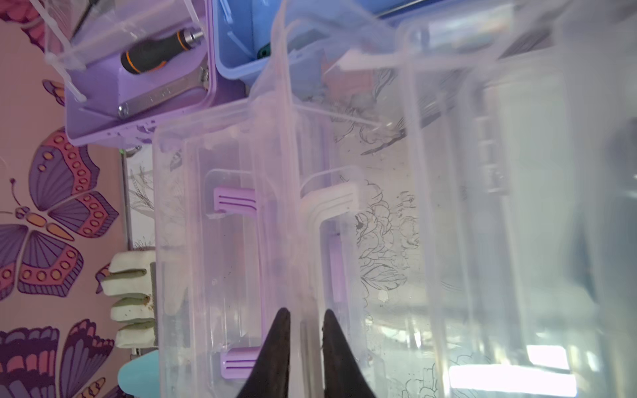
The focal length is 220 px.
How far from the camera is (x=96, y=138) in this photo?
311 mm

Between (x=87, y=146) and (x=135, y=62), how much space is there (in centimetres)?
18.8

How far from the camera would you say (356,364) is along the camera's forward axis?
0.216 feet

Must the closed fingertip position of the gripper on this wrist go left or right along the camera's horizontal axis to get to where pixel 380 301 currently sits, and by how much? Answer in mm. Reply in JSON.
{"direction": "right", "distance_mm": 75}

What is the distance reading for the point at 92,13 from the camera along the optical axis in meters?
0.289

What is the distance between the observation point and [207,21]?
0.238 meters

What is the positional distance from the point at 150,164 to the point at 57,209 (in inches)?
6.32

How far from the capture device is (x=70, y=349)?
354 mm

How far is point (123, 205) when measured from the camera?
0.442m

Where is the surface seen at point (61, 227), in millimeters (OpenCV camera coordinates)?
(-405, 49, 362)

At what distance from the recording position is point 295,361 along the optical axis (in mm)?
90

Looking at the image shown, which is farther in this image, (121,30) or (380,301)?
(121,30)

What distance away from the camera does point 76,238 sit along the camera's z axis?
378 mm

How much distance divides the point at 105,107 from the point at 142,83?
73mm

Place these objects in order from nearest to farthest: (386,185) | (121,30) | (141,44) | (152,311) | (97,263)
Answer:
(386,185), (121,30), (141,44), (152,311), (97,263)

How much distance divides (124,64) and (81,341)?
0.429 metres

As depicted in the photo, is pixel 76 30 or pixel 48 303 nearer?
pixel 76 30

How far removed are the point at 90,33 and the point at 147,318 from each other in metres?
0.390

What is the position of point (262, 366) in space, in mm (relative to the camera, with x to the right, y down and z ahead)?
(-14, 47, 65)

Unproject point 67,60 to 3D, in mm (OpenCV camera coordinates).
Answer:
(-333, -175, 306)

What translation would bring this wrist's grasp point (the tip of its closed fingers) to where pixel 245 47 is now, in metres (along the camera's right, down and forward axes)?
(-0.078, -0.219, 0.176)

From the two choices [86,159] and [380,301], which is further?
[86,159]

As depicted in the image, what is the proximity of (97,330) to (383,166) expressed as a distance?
0.531m

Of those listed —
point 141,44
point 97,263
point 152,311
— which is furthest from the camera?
point 97,263

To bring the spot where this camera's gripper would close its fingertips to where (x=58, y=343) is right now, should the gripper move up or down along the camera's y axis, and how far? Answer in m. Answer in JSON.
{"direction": "down", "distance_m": 0.164}

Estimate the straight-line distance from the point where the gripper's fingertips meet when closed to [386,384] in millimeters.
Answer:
202

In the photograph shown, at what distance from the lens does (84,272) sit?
381 mm
